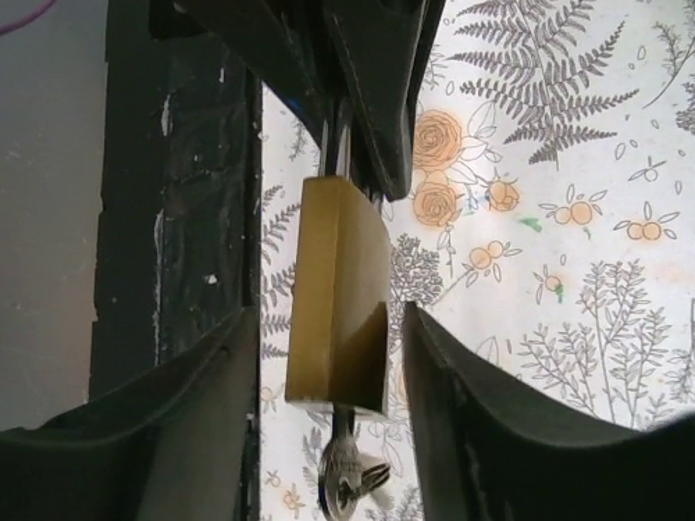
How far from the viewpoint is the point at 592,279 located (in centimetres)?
30.1

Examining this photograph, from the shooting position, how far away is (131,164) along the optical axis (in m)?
0.40

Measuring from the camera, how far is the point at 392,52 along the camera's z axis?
109 mm

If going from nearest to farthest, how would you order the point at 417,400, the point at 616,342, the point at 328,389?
the point at 328,389, the point at 417,400, the point at 616,342

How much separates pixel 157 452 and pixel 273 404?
0.28 m

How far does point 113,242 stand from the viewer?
393mm

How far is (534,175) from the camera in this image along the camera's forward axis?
12.52 inches

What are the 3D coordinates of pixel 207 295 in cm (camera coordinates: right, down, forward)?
(-9.5, 2.3, 36.8)

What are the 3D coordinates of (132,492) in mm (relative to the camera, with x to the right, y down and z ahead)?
(-24, 26, 61)

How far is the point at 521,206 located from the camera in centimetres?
31.7

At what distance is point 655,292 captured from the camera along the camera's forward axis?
0.957 feet

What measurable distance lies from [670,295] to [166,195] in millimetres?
322

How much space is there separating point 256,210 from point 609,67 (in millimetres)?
234

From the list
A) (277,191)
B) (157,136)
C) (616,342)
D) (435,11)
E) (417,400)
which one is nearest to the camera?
(417,400)

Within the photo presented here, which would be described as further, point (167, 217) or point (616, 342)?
point (167, 217)

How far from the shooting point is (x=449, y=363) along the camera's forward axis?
0.335 ft

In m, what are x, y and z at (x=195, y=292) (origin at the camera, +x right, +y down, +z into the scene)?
(-0.104, 0.022, 0.371)

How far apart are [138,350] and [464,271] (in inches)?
8.90

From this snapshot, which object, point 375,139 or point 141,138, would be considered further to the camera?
point 141,138

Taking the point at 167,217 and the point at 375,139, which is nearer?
the point at 375,139

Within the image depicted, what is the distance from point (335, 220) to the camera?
0.349 feet

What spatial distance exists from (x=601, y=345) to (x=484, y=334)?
0.06 metres

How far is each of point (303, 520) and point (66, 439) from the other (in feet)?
0.97
